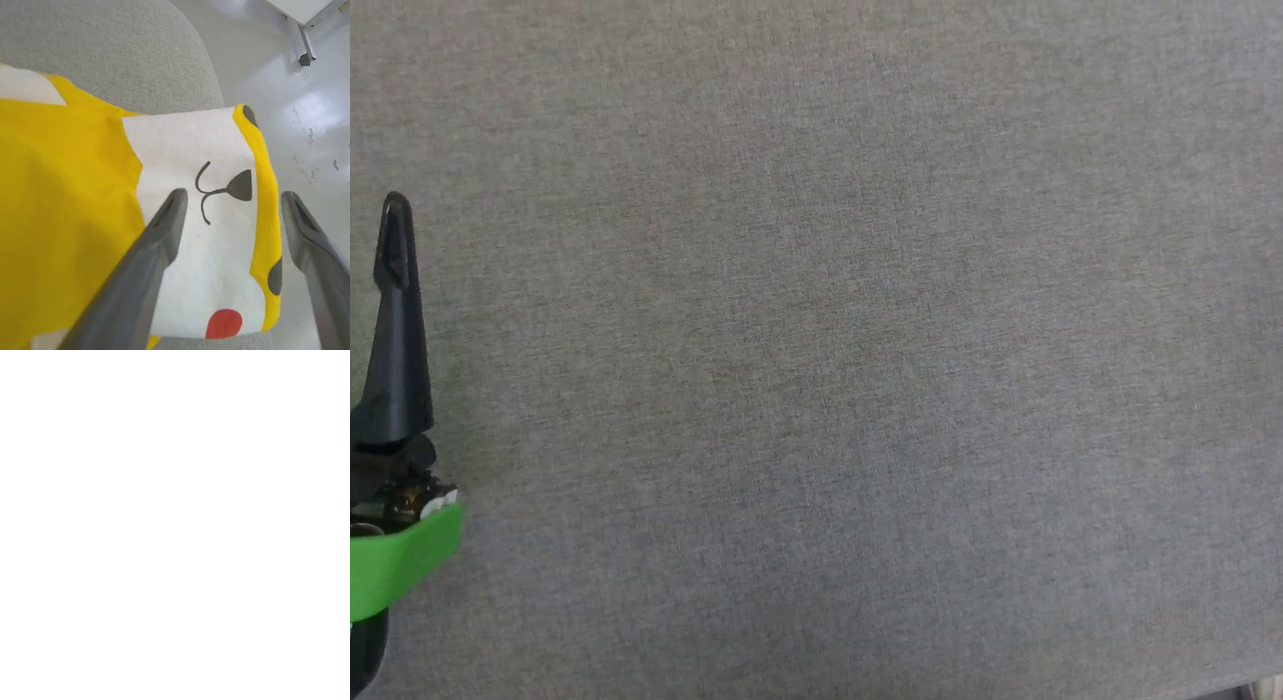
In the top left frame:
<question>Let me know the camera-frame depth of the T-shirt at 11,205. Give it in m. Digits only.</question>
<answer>0.130</answer>
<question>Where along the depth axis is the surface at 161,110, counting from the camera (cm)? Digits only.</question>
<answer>23.2</answer>
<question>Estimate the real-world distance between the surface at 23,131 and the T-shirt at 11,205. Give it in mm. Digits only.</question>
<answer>41</answer>
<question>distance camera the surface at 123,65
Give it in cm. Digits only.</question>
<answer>22.6</answer>
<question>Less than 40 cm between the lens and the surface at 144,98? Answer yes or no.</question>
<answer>Yes.</answer>
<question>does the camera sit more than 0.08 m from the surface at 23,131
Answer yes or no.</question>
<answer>Yes.</answer>
